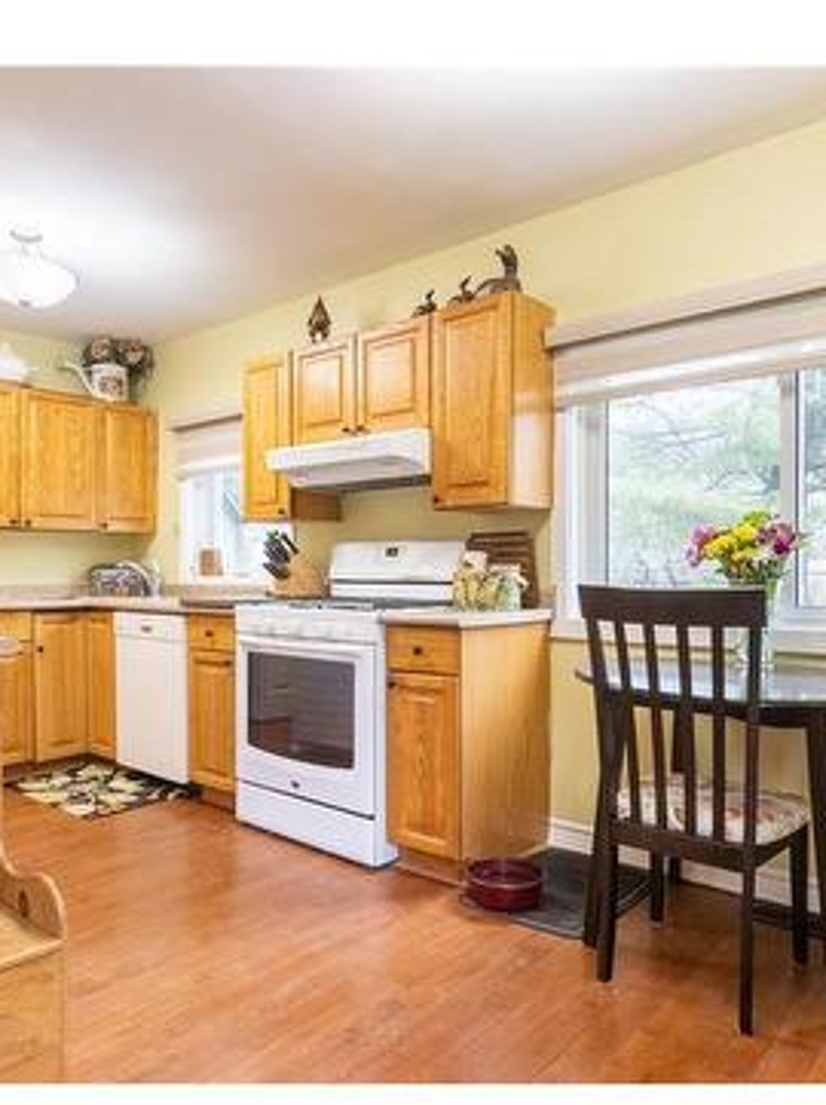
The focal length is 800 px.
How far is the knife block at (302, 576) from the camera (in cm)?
387.9
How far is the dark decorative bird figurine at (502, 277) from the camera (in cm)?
299.4
